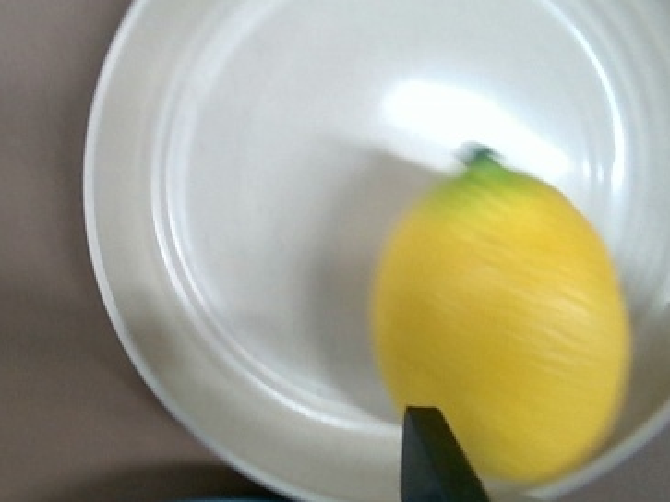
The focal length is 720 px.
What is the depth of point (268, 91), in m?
0.216
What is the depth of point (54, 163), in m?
0.217
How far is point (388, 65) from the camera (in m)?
0.219
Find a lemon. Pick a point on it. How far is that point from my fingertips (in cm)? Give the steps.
Where the fingertips would meet: at (195, 440), depth ≈ 16.4 cm
Lemon: at (499, 318), depth ≈ 17.8 cm
Forward = object depth - fingertip depth = 17.8 - 16.4 = 1.4 cm
Right of the fingertips ≈ 7.5 cm
Down from the fingertips ≈ -2.5 cm
Distance = √(forward² + right² + down²) = √(1.4² + 7.5² + (-2.5)²) = 8.0 cm
